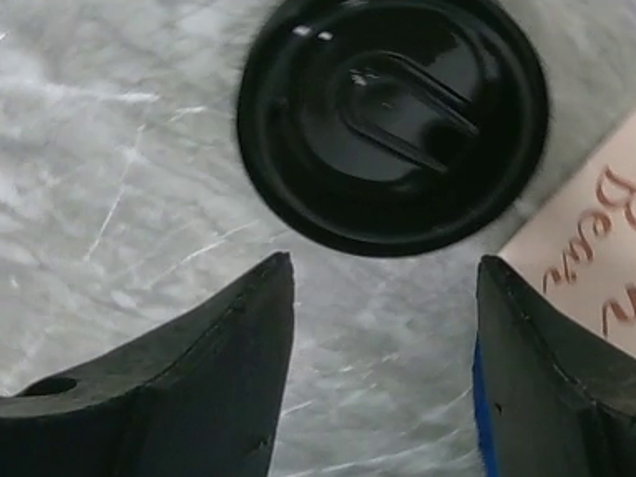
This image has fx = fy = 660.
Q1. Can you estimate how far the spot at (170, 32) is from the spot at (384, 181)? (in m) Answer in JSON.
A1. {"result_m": 0.080}

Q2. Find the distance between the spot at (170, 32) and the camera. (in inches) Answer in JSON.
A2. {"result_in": 7.8}

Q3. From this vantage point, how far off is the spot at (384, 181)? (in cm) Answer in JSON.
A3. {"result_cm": 21.3}

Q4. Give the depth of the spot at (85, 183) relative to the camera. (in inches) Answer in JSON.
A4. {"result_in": 8.9}

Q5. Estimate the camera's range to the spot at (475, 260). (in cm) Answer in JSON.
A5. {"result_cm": 26.0}

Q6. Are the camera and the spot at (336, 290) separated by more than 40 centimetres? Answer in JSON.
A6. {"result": false}

